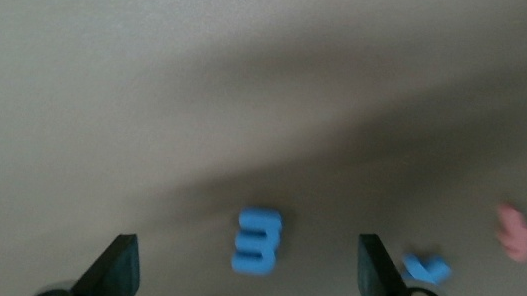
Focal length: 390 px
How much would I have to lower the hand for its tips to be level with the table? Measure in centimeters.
5.7 cm

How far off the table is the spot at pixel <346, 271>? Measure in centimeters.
0.0 cm

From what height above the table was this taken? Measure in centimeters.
20.5 cm

